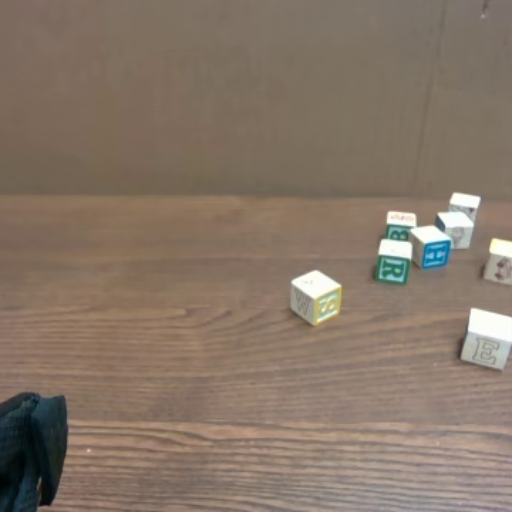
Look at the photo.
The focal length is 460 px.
the white printed cube @ [491, 326] vs the cream cube @ [452, 221] nearest fingers = white printed cube
